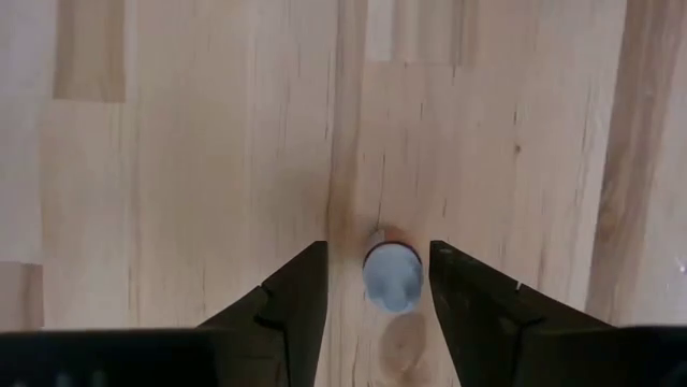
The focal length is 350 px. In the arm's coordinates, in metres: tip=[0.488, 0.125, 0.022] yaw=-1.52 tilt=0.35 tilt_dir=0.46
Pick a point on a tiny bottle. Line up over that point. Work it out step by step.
Tiny bottle: pixel (391, 275)
Spot straight below the gripper: (382, 253)
Error right in the picture: about 0.003 m
Error up in the picture: about -0.004 m
Picture right, in the arm's axes = (cos(yaw), sin(yaw)) = (cos(-1.52), sin(-1.52)) = (0.051, -0.999)
Picture up, in the arm's axes = (-sin(yaw), cos(yaw)) = (0.999, 0.051)
Move = error right * picture right + error up * picture up = 0.003 * (0.051, -0.999) + (-0.004) * (0.999, 0.051) = (-0.004, -0.003) m
New position = tip + move = (0.488, 0.125) + (-0.004, -0.003) = (0.484, 0.122) m
Distance to move = sqrt((-0.004)^2 + (-0.003)^2) = 0.005 m
Lined up to begin with (within 0.02 m)? 0.005 < 0.02, so yes
